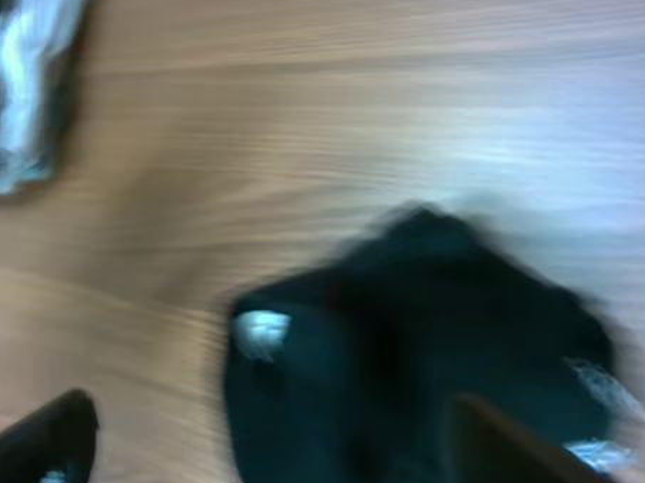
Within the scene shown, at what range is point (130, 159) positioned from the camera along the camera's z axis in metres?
0.418

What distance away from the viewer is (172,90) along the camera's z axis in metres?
0.401

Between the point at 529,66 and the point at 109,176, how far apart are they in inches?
14.10

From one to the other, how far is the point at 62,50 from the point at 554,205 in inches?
16.35

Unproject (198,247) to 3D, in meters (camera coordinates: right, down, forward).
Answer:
(-0.108, 0.006, 0.392)

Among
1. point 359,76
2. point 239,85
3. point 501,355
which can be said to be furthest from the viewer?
point 239,85

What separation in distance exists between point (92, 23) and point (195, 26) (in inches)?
4.99

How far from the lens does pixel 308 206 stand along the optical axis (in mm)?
358

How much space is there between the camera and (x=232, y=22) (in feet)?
1.244

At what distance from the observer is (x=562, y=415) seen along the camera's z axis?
9.64 inches

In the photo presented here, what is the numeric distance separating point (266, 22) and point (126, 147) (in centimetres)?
17.2

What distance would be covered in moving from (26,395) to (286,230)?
1.194ft

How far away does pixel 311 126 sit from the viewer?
14.02 inches

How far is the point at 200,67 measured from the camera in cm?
39.0

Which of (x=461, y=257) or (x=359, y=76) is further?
(x=359, y=76)

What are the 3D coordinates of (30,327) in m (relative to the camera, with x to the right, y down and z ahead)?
(-0.318, 0.094, 0.469)

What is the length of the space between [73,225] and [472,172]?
372 millimetres

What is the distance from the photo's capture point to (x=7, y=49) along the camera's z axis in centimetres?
35.6

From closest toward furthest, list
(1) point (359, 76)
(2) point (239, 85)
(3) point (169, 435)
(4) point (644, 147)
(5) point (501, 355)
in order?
(5) point (501, 355) → (4) point (644, 147) → (1) point (359, 76) → (2) point (239, 85) → (3) point (169, 435)

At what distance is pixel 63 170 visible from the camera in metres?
0.449

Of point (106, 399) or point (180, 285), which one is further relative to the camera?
point (106, 399)

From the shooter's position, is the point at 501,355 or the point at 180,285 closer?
the point at 501,355

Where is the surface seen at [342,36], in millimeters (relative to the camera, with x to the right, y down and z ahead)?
(14, -152, 347)
